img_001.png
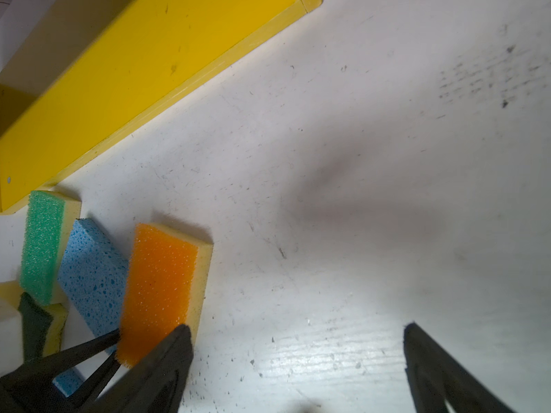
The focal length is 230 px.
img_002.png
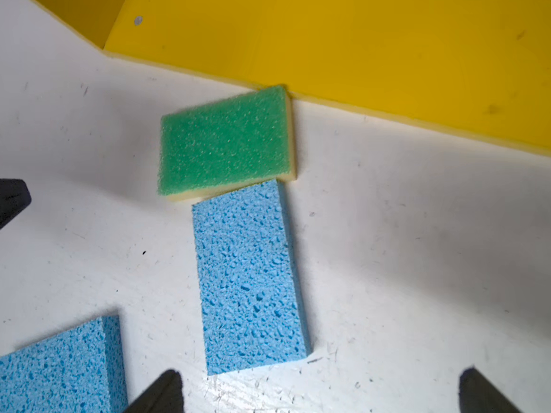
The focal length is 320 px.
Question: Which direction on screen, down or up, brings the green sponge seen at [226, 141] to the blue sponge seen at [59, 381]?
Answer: down

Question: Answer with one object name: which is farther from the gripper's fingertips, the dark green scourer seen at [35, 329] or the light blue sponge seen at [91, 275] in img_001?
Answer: the dark green scourer

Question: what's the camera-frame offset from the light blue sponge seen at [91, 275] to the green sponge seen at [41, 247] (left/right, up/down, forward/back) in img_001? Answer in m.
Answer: 0.088 metres left, 0.021 metres up, 0.033 metres forward

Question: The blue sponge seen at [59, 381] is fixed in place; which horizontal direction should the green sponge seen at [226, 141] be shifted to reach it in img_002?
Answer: left

